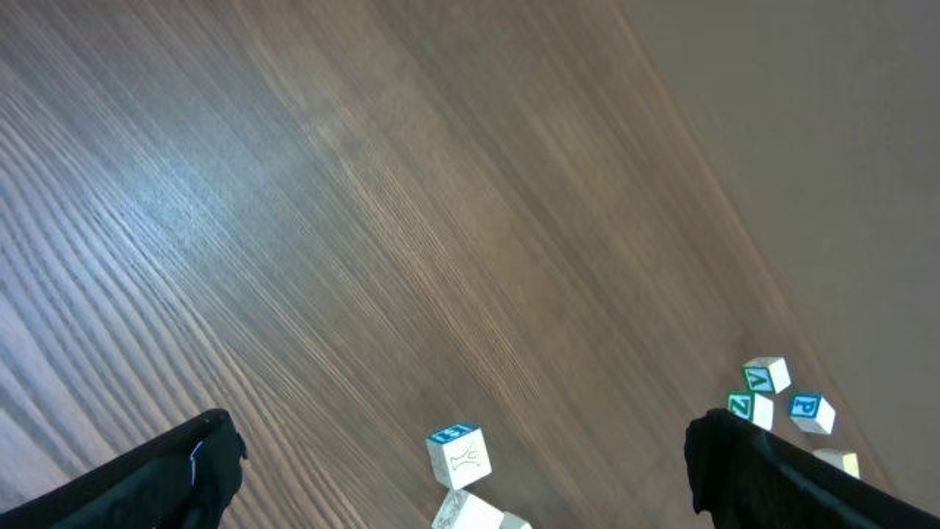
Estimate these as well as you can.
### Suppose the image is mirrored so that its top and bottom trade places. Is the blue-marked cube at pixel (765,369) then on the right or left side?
right

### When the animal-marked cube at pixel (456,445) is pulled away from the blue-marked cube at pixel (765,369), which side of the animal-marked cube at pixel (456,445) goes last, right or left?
right

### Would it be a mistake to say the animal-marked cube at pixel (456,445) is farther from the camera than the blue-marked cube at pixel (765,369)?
yes

